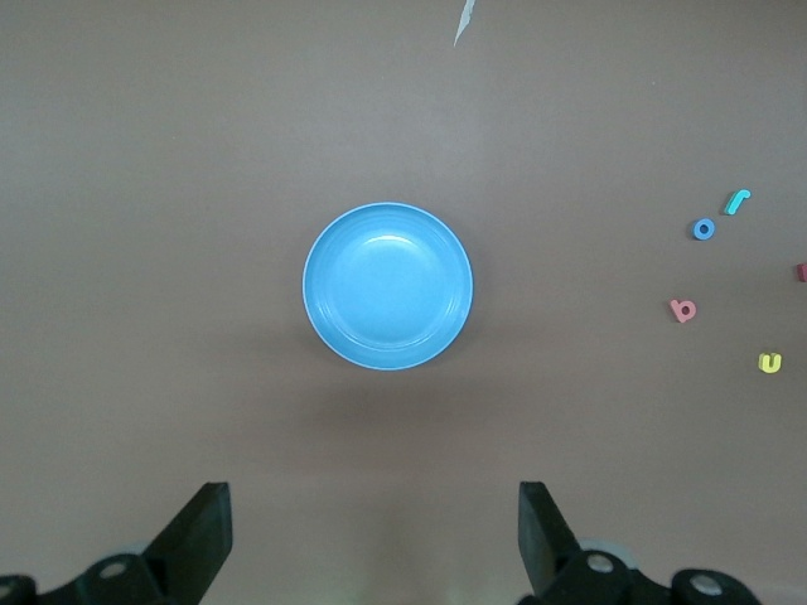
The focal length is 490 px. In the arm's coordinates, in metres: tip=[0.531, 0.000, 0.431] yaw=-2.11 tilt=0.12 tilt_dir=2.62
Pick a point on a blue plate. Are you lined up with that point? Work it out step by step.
Blue plate: pixel (387, 280)
Where the gripper would land: (397, 284)
Gap right in the picture ~ -0.012 m
Gap up in the picture ~ 0.006 m
Picture right, in the arm's axes = (cos(yaw), sin(yaw)) = (cos(-2.11), sin(-2.11)) = (-0.513, -0.858)
Picture up, in the arm's axes = (-sin(yaw), cos(yaw)) = (0.858, -0.513)
Move = gap right * picture right + gap up * picture up = -0.012 * (-0.513, -0.858) + 0.006 * (0.858, -0.513) = (0.011, 0.007) m
Goal = tip + move = (0.531, 0.000) + (0.011, 0.007) = (0.542, 0.007) m
Length of the move = sqrt(0.011**2 + 0.007**2) = 0.013 m
Lined up (within 0.02 m)? 0.013 < 0.02, so yes
